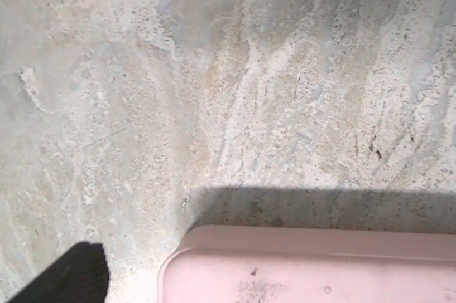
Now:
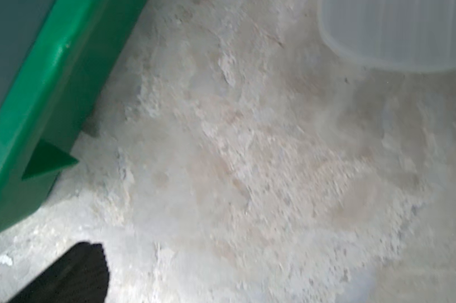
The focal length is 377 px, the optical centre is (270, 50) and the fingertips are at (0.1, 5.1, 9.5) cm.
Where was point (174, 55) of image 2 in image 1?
out of view
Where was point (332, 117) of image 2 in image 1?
out of view
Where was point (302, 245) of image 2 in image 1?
out of view
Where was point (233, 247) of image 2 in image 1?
[68, 32]
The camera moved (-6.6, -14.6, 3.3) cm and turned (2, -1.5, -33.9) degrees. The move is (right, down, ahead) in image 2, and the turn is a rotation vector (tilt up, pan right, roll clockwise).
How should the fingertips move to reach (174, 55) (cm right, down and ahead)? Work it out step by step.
Match in image 1: out of view, so can't triangulate
Depth by eye ≈ 18.6 cm
Right of the camera = (x - centre x) * depth / focal length = (174 - 270) * 18.6 / 377 = -4.7 cm
Down from the camera = (y - centre y) * depth / focal length = (55 - 50) * 18.6 / 377 = 0.2 cm
From the fingertips = (right, down, depth) - fingertips = (-4.7, 0.2, 18.6) - (0.1, 5.1, 9.5) = (-4.8, -4.9, 9.1) cm
Would the fingertips close on that exact spot? no
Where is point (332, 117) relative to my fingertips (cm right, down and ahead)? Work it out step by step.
Match in image 1: out of view, so can't triangulate
Depth by eye ≈ 17.6 cm
Right of the camera ≈ 2.9 cm
Down from the camera ≈ 2.9 cm
From the fingertips = (right, down, depth) - fingertips = (2.9, 2.9, 17.6) - (0.1, 5.1, 9.5) = (2.8, -2.2, 8.1) cm
Would the fingertips close on that exact spot? no
